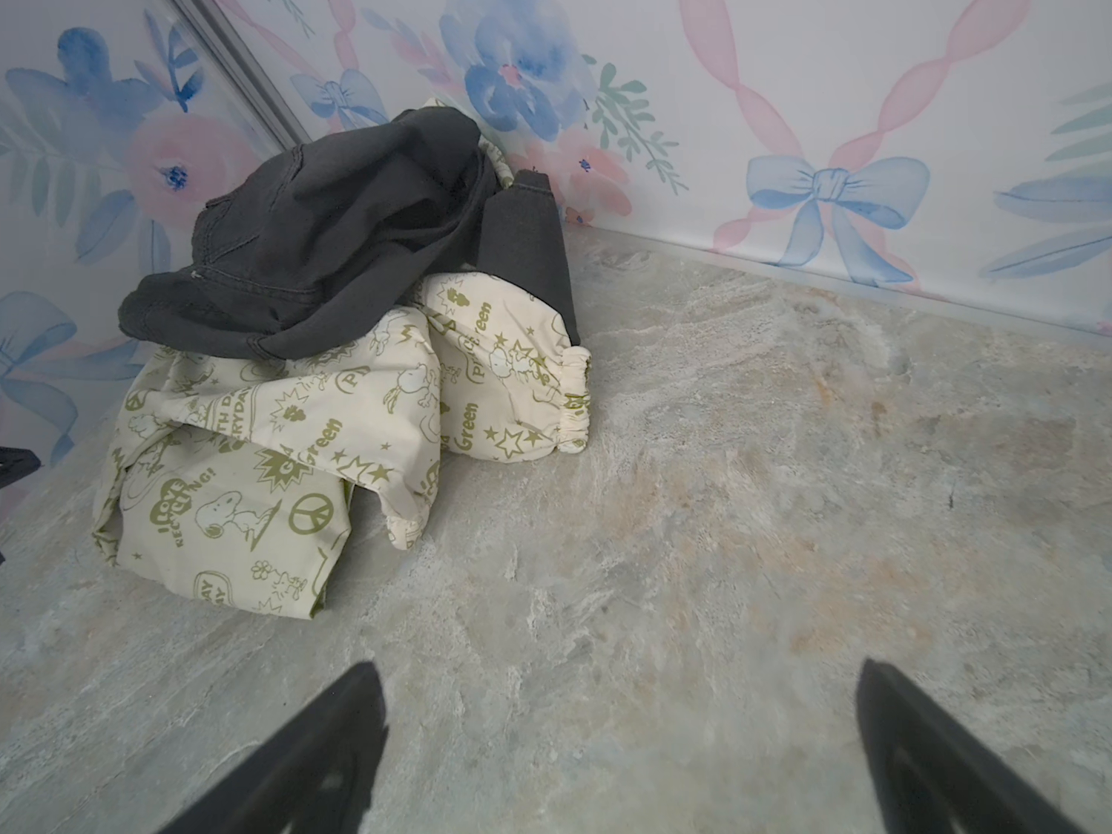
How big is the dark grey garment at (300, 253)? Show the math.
Actual size ≈ 36.2 cm
Edges: (120, 322), (496, 178)
Apparent size = √((496 - 120)² + (322 - 178)²) = 403 px
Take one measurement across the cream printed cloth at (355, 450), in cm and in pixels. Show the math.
Actual size ≈ 40.6 cm
Edges: (96, 518), (588, 389)
Apparent size = √((588 - 96)² + (518 - 389)²) = 509 px
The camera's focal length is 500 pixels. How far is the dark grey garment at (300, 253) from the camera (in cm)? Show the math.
Depth = focal length · actual size / apparent size = 500 · 36.2 / 403 = 44.9 cm
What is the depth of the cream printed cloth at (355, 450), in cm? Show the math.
Depth = focal length · actual size / apparent size = 500 · 40.6 / 509 = 39.9 cm
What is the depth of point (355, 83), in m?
0.56
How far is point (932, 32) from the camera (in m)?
0.32
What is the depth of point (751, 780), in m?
0.30
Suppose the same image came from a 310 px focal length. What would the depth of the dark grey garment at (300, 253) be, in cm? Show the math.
Depth = focal length · actual size / apparent size = 310 · 36.2 / 403 = 27.8 cm
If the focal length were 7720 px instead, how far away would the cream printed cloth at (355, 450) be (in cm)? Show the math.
Depth = focal length · actual size / apparent size = 7720 · 40.6 / 509 = 615.8 cm
